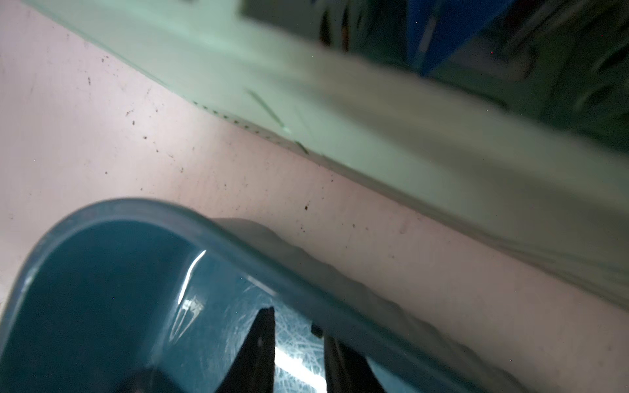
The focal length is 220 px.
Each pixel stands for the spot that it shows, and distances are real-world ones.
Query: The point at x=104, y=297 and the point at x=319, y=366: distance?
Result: It comes to 10.3 centimeters.
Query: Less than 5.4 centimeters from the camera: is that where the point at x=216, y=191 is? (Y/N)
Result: N
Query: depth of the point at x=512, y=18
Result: The depth is 8.6 centimeters.
